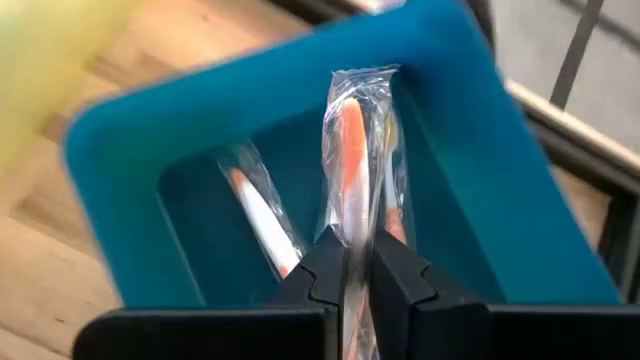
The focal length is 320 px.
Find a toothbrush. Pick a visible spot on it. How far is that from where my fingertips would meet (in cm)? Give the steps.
Where the fingertips would meet: at (357, 234), depth ≈ 10.9 cm
Toothbrush: at (272, 235), depth ≈ 17.4 cm
Forward = object depth - fingertip depth = 17.4 - 10.9 = 6.5 cm
Right of the fingertips ≈ -3.9 cm
Down from the fingertips ≈ 1.2 cm
Straight-line distance = √(forward² + right² + down²) = √(6.5² + (-3.9)² + 1.2²) = 7.7 cm
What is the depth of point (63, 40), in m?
0.160
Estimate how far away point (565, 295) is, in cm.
16.5
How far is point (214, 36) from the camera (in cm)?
19.9
